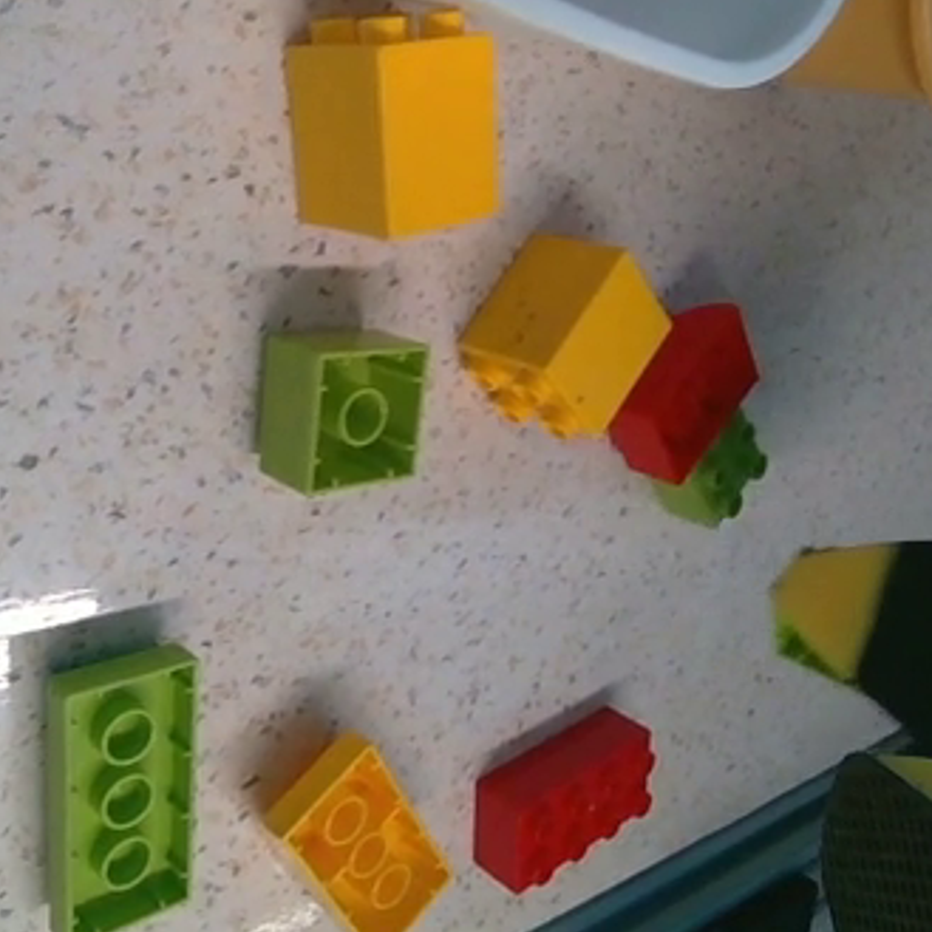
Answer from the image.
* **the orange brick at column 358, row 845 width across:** 0.031 m
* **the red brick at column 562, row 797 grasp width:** 0.038 m
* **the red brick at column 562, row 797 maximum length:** 0.068 m
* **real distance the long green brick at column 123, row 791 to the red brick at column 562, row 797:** 0.151 m
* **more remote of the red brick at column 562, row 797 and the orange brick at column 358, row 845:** the red brick
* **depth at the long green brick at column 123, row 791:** 0.246 m
